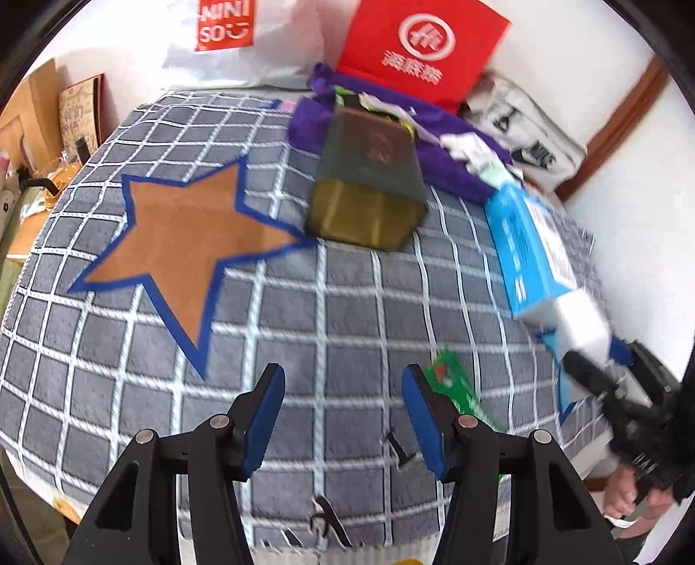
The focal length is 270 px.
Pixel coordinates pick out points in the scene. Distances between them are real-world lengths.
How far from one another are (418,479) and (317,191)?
201 mm

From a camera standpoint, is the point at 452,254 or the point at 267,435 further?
the point at 452,254

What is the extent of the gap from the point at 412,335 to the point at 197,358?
0.15 meters

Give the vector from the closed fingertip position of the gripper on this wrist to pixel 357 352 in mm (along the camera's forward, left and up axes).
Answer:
(40, -9, 2)

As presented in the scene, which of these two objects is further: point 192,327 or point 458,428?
point 192,327

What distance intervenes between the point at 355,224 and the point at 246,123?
0.20m

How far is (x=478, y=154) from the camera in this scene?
30.4 cm

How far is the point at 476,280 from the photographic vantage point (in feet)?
0.78

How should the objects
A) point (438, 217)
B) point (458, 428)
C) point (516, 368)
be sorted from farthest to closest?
point (438, 217) → point (516, 368) → point (458, 428)

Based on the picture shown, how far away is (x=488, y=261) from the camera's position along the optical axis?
0.26 meters

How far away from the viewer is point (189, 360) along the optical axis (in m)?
0.14

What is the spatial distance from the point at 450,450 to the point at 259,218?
19.2 cm

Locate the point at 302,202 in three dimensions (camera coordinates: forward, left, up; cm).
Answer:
(21.0, 3.4, 8.3)

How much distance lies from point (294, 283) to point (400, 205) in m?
0.09

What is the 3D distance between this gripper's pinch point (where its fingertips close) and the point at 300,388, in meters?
0.04

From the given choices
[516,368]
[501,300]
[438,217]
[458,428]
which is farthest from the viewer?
[438,217]

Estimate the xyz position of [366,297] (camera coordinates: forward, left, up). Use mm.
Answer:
(191, -17, 4)

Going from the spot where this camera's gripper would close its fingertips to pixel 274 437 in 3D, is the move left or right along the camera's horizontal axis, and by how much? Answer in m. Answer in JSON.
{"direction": "left", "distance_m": 0.039}

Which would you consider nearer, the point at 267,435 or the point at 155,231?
the point at 267,435

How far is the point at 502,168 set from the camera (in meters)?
0.30

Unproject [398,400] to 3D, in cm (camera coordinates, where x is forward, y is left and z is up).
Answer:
(16.5, -3.6, -6.4)

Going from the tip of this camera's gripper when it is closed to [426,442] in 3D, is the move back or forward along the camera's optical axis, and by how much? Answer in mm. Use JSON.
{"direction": "back", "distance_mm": 53}

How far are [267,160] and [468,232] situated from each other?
22.1 centimetres

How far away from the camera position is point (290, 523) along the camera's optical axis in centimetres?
11.2

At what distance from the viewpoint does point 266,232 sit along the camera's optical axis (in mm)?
189

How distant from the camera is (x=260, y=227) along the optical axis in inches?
7.45

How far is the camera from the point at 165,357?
0.435 feet
